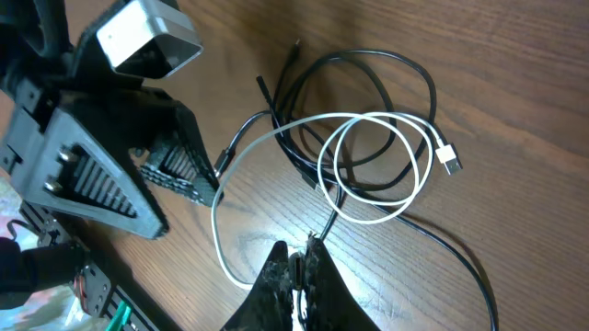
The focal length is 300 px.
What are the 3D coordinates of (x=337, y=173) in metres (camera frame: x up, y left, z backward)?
(-0.010, -0.048, -0.314)

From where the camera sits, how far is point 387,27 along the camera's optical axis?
306mm

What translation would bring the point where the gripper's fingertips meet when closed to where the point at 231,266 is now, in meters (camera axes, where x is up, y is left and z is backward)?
(-0.093, 0.075, -0.279)

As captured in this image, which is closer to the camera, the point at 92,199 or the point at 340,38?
the point at 92,199

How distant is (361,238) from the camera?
1.006ft

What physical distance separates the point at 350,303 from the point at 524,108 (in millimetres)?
280

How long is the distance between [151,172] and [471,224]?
0.278 meters

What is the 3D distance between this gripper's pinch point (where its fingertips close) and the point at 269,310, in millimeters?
38

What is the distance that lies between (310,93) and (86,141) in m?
0.237

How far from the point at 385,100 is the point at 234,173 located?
199 millimetres

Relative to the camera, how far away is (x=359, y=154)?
31.2 cm

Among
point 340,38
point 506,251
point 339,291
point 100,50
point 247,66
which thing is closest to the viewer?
point 339,291

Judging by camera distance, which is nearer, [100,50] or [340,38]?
[100,50]

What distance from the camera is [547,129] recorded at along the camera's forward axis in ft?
0.807

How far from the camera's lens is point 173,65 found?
194 mm

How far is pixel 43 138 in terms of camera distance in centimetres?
15.3

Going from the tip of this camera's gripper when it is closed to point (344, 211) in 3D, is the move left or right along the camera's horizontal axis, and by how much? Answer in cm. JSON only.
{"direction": "right", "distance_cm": 5.6}

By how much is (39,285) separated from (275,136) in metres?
0.396

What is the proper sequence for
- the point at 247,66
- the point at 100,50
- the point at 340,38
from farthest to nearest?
the point at 247,66 > the point at 340,38 > the point at 100,50

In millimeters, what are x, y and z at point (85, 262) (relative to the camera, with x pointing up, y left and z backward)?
(-153, 320, -459)

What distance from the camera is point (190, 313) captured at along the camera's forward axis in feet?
1.306

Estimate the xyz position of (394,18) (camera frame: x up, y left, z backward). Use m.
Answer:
(0.149, -0.105, -0.303)

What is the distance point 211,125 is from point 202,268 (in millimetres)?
189

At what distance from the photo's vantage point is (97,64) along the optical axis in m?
0.182

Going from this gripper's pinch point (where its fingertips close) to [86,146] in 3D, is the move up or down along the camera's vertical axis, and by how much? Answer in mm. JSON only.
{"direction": "up", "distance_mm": 44}

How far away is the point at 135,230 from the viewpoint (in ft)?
0.528

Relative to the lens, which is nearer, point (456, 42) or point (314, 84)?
point (456, 42)
